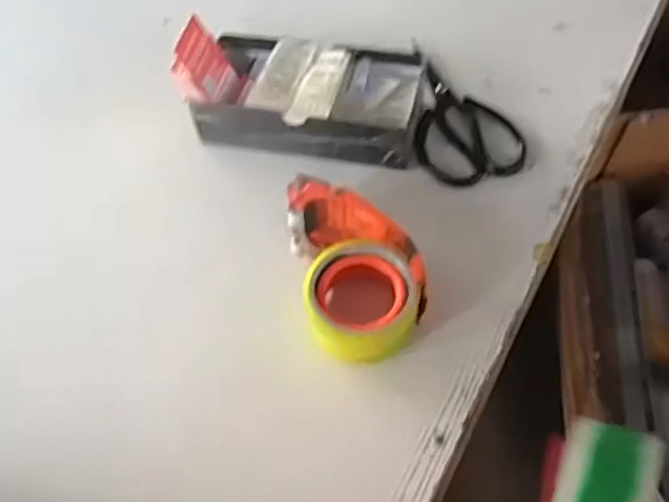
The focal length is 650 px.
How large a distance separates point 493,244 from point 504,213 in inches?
1.45

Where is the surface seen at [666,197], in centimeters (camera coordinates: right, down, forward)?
(56.9, -9.2, 109.1)

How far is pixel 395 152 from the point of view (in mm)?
618

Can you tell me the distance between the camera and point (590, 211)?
106.0cm

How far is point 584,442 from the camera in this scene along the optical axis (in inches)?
14.12

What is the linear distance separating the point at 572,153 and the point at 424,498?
0.362m

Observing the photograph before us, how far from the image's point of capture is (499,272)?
56.2cm

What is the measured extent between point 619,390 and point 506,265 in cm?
44.5

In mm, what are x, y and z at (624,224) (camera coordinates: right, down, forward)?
(472, -43, 1040)

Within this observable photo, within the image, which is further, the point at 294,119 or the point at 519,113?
the point at 519,113

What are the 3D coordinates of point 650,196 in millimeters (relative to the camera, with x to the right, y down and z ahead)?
(552, -95, 1115)

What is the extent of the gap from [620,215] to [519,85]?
44.5 centimetres

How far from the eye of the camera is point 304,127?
2.032 ft

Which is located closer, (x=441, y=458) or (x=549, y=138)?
(x=441, y=458)

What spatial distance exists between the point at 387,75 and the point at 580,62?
234 millimetres

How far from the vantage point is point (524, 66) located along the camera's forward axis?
730mm

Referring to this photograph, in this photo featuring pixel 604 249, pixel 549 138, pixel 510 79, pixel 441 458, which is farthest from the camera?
pixel 604 249

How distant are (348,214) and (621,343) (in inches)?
21.64

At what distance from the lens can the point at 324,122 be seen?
2.003 ft

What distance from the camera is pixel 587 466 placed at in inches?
13.68

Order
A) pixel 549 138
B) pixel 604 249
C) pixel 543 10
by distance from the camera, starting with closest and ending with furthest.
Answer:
pixel 549 138 < pixel 543 10 < pixel 604 249

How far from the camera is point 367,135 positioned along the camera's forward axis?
2.024 feet
